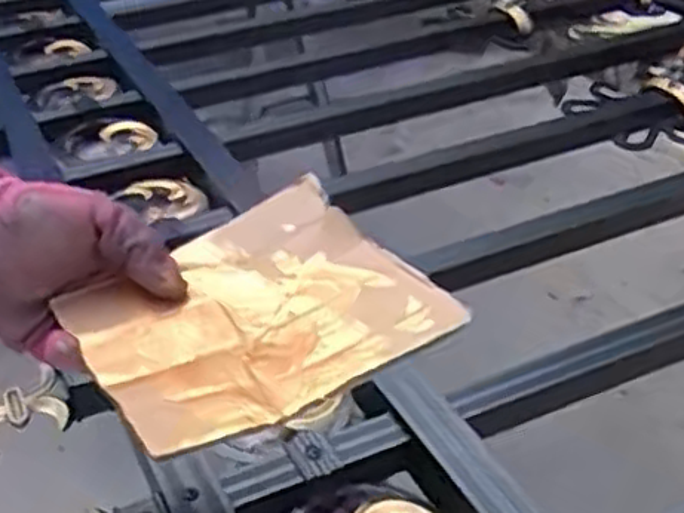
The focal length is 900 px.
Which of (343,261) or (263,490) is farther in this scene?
(263,490)

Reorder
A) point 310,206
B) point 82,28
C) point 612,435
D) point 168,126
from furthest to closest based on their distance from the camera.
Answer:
point 612,435
point 82,28
point 168,126
point 310,206

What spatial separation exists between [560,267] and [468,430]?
53.31 inches

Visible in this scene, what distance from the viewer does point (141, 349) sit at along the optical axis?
15.72 inches

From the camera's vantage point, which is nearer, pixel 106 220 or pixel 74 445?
pixel 106 220

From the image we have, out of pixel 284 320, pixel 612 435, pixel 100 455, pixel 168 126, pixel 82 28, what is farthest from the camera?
pixel 612 435

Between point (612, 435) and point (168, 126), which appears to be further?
point (612, 435)

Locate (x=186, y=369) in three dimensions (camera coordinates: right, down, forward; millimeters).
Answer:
(-67, 49, 387)

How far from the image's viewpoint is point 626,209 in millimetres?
730

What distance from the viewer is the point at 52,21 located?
111.7 cm

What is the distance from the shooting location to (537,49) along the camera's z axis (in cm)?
103.6

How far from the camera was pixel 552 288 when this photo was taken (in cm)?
180.2

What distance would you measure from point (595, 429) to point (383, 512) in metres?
1.292

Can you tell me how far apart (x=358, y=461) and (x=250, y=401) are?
15.7 cm

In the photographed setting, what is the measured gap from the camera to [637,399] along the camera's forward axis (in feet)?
5.155

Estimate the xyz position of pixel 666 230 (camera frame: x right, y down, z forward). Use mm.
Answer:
(678, -54, 1907)

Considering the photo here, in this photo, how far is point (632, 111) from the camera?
2.850ft

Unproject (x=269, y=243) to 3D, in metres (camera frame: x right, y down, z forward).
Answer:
(-0.037, -0.006, 0.460)

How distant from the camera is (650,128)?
84.6cm

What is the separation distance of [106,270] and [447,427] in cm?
21.4

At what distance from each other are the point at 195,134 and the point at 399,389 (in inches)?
14.60

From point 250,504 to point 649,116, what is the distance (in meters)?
0.562

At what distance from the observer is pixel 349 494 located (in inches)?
19.68
